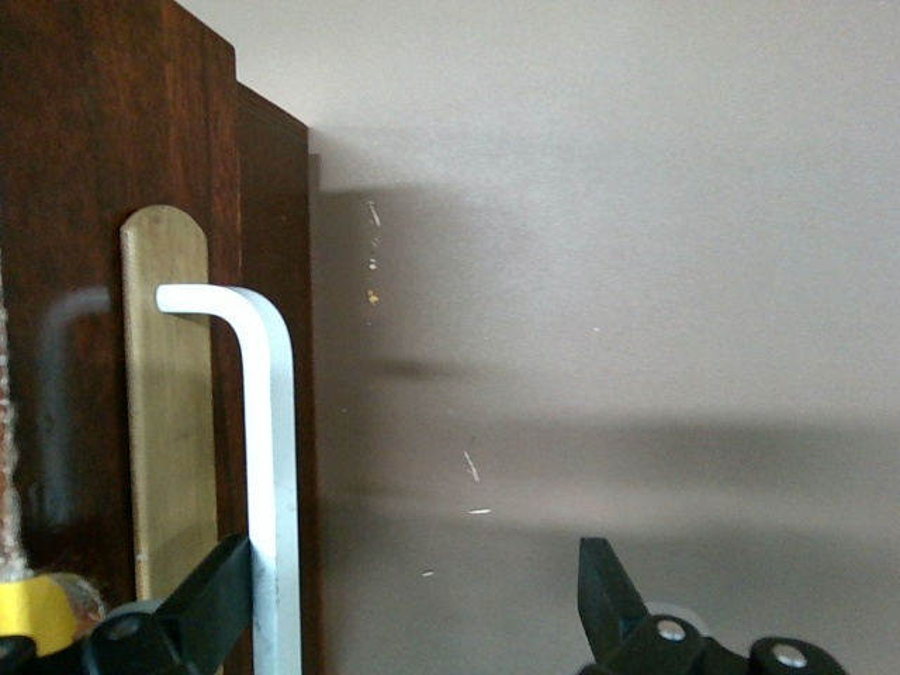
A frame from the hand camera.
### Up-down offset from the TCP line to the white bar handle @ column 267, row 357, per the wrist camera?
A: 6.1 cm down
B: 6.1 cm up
B: 6.1 cm up

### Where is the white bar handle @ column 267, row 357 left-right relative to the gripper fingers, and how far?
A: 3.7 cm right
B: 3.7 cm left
B: 3.7 cm left

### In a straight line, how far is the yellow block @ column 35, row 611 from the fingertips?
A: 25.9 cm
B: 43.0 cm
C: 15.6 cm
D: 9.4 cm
D: 9.4 cm

